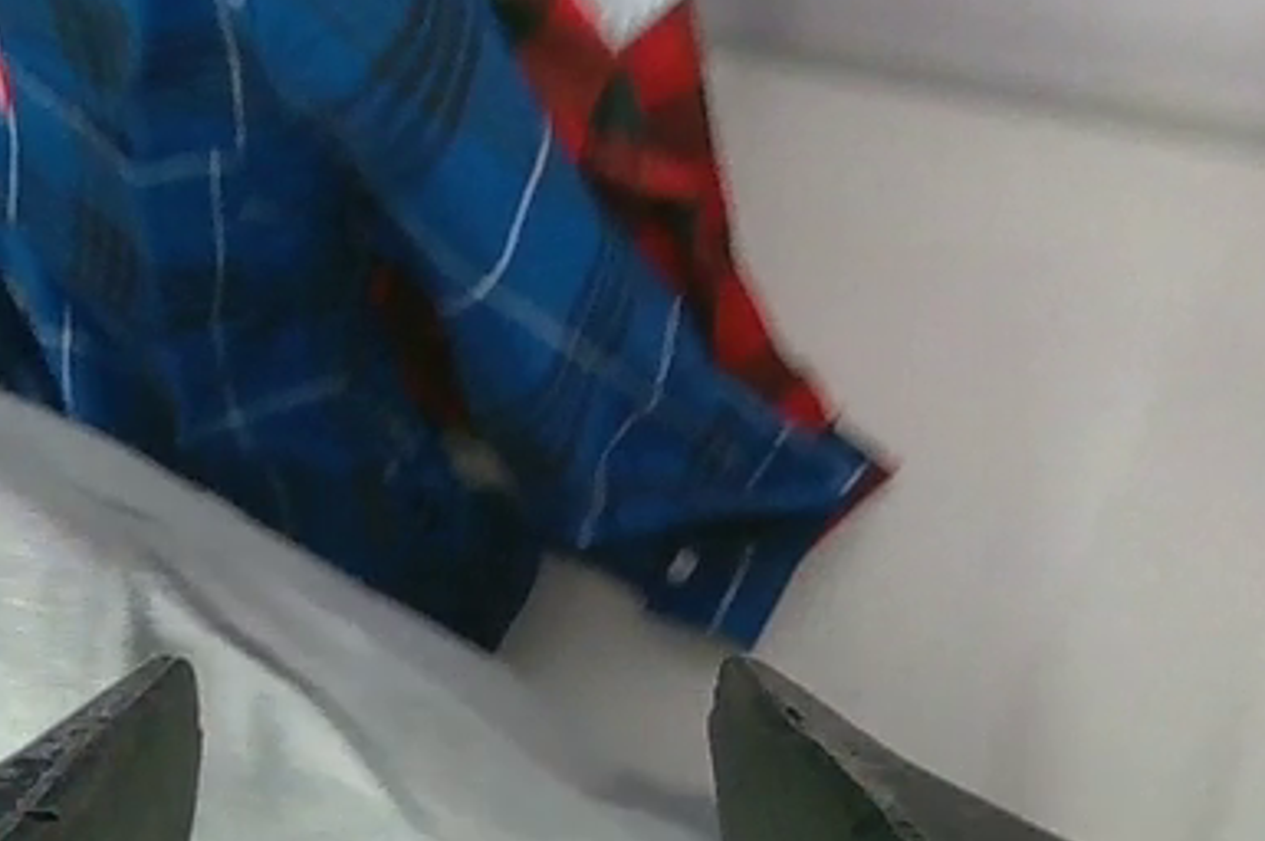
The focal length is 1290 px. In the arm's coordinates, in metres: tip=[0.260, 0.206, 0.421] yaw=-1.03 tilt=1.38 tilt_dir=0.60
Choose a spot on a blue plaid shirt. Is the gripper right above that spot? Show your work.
Blue plaid shirt: pixel (123, 21)
Going straight down, the gripper lands at: (565, 799)
Gap right in the picture ≈ -0.159 m
Gap up in the picture ≈ 0.301 m
Picture right, in the arm's axes = (cos(yaw), sin(yaw)) = (cos(-1.03), sin(-1.03)) = (0.515, -0.857)
Picture up, in the arm's axes = (-sin(yaw), cos(yaw)) = (0.857, 0.515)
Move = gap right × picture right + gap up × picture up = -0.159 × (0.515, -0.857) + 0.301 × (0.857, 0.515) = (0.176, 0.291) m
Goal = tip + move = (0.260, 0.206) + (0.176, 0.291) = (0.436, 0.497) m
Length of the move = √(0.176² + 0.291²) = 0.340 m
Lined up (within 0.02 m)? 0.340 ≥ 0.02, so no
